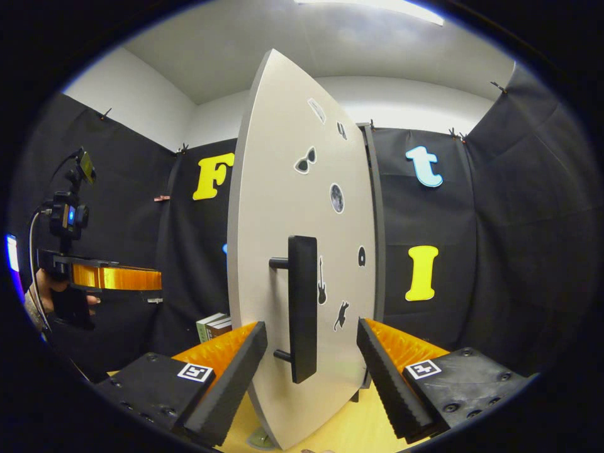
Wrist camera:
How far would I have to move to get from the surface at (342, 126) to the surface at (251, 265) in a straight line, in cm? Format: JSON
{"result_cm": 35.1}
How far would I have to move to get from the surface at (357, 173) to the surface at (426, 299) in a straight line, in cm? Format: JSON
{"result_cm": 83.4}
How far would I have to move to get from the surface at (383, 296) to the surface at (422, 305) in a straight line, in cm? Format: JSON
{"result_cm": 64.3}
